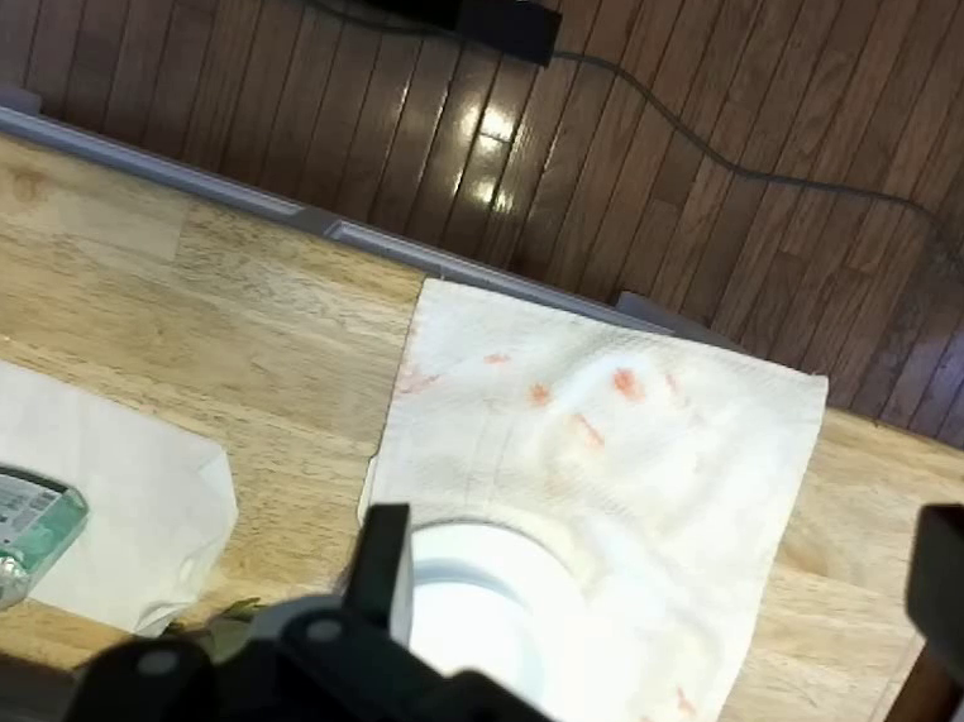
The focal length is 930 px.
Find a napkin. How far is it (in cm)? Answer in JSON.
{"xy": [587, 433], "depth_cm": 58.0}
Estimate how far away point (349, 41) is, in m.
1.370
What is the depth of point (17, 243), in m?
0.535
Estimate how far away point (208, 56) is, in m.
1.364
